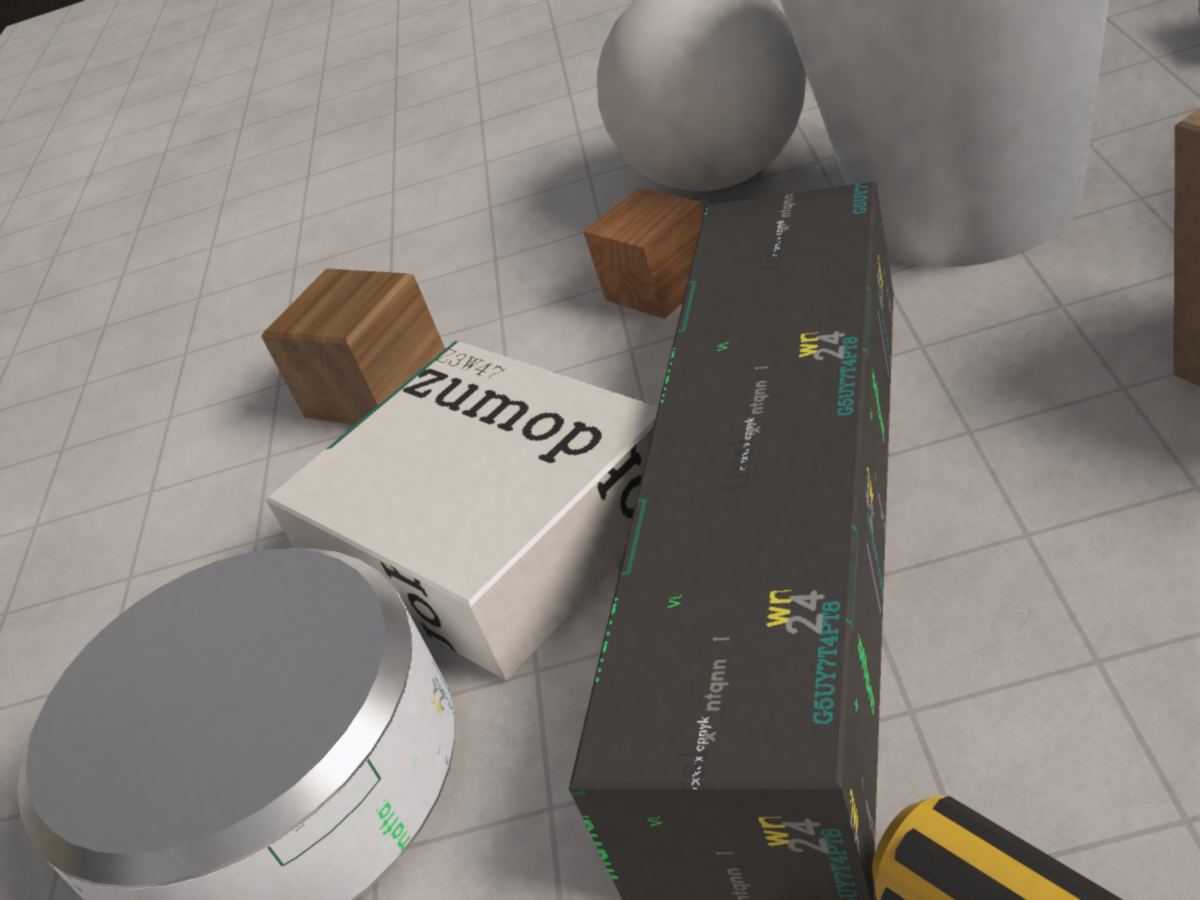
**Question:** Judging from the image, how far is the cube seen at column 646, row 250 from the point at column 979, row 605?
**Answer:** 14.7 cm

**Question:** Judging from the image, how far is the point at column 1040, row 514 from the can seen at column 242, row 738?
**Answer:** 17.4 cm

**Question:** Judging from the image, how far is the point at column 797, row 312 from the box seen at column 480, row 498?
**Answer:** 8.5 cm

